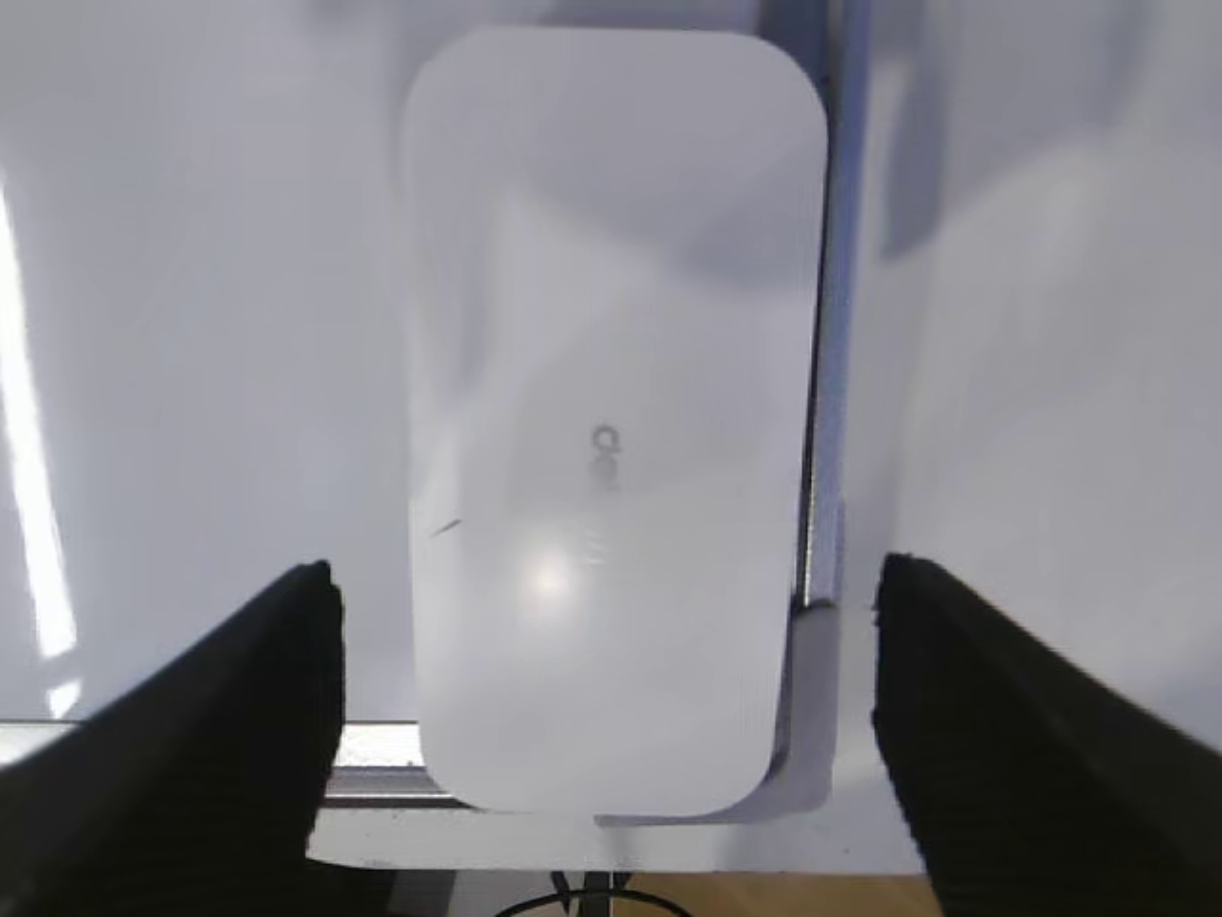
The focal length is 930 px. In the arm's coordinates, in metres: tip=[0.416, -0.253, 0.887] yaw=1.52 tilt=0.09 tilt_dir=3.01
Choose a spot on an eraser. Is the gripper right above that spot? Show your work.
Eraser: pixel (608, 409)
Where the gripper would land: (602, 537)
Gap right in the image ≈ 0.001 m
Gap up in the image ≈ 0.020 m
Image right, in the arm's axes = (cos(yaw), sin(yaw)) = (cos(1.52), sin(1.52)) = (0.051, 0.999)
Image up, in the arm's axes = (-sin(yaw), cos(yaw)) = (-0.999, 0.051)
Move = gap right · image right + gap up · image up = 0.001 · (0.051, 0.999) + 0.020 · (-0.999, 0.051) = (-0.020, 0.002) m
Goal = tip + move = (0.416, -0.253) + (-0.020, 0.002) = (0.396, -0.251) m
Distance to move = √((-0.020)² + 0.002²) = 0.02010 m
Lined up (within 0.02 m)? 0.02010 ≥ 0.02, so no
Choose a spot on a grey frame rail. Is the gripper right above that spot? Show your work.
Grey frame rail: pixel (839, 287)
Where the gripper would land: (602, 537)
Gap right in the image ≈ 0.043 m
Gap up in the image ≈ 0.031 m
Image right, in the arm's axes = (cos(yaw), sin(yaw)) = (cos(1.52), sin(1.52)) = (0.051, 0.999)
Image up, in the arm's axes = (-sin(yaw), cos(yaw)) = (-0.999, 0.051)
Move = gap right · image right + gap up · image up = 0.043 · (0.051, 0.999) + 0.031 · (-0.999, 0.051) = (-0.029, 0.045) m
Goal = tip + move = (0.416, -0.253) + (-0.029, 0.045) = (0.387, -0.208) m
Distance to move = √((-0.029)² + 0.045²) = 0.054 m
Lined up (within 0.02 m)? 0.054 ≥ 0.02, so no
